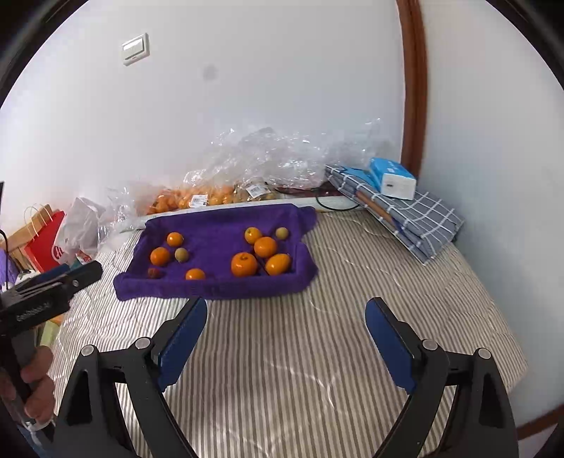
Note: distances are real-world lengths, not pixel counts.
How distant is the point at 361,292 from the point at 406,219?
0.532 feet

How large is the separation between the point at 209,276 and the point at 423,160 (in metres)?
0.679

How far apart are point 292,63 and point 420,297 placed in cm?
61.3

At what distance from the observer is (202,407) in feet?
0.618

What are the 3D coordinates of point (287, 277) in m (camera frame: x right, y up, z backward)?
(0.002, -0.054, -0.308)

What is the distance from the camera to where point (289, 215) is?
0.441m

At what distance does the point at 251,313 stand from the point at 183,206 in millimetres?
387

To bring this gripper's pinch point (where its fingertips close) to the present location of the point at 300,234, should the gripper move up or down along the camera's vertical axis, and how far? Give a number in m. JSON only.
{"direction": "up", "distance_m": 0.046}

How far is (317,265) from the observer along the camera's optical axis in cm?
36.9

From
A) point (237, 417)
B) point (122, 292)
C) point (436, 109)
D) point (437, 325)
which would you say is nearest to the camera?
point (237, 417)

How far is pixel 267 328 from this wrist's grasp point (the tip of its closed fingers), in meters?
0.177

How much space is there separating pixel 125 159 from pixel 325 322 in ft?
2.366

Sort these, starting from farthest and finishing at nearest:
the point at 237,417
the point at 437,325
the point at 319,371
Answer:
the point at 437,325 > the point at 319,371 > the point at 237,417

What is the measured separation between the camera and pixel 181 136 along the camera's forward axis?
519mm

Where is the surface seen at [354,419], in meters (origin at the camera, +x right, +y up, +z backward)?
(0.077, -0.203, -0.172)

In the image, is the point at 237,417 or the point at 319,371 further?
the point at 319,371

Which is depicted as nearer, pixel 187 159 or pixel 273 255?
pixel 273 255

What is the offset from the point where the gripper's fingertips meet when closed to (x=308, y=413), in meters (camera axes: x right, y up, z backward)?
(0.024, -0.160, -0.056)

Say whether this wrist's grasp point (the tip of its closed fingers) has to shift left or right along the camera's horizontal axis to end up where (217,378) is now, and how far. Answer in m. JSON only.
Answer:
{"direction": "left", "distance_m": 0.088}

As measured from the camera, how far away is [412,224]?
0.346m

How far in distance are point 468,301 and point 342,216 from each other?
0.332 meters

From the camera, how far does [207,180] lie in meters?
0.561

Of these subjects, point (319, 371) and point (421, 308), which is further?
point (421, 308)

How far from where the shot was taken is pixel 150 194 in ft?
1.595

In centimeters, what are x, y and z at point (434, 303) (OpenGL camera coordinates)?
(24.0, -10.4, -28.1)

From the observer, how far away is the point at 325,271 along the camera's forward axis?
359mm

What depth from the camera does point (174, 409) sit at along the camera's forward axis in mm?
180
